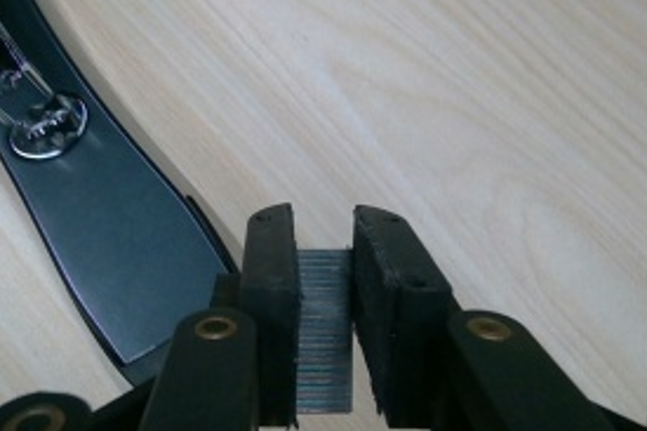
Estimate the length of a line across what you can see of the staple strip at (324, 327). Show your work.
True span ≈ 3.2 cm
Edge pixels: (324, 250), (324, 413)
Span in the image = 413 - 250 = 163 px
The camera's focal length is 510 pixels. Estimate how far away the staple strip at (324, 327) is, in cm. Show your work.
Distance = focal length · true span / span in the image = 510 · 3.2 / 163 = 10.0 cm
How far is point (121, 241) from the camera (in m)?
0.167
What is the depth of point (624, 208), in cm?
18.6
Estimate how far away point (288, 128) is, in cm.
19.3
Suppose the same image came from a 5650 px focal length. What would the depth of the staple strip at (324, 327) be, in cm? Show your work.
Distance = focal length · true span / span in the image = 5650 · 3.2 / 163 = 110.9 cm
